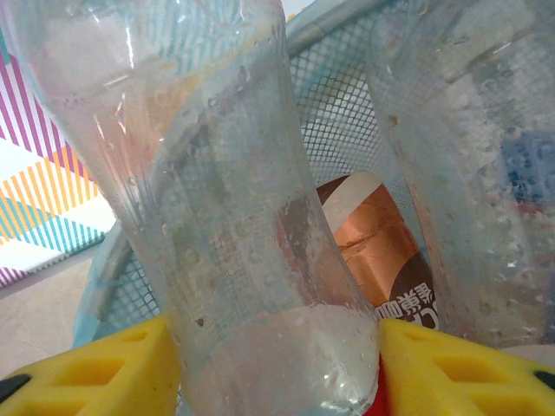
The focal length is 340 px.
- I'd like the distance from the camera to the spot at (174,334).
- 8.0 cm, roughly.
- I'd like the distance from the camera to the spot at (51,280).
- 53.0 cm, roughly.
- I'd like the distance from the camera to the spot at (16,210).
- 41.9 cm, roughly.
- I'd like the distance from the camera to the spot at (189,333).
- 7.8 cm, roughly.
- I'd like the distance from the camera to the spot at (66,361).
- 6.9 cm, roughly.
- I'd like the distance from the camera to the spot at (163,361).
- 8.0 cm, roughly.
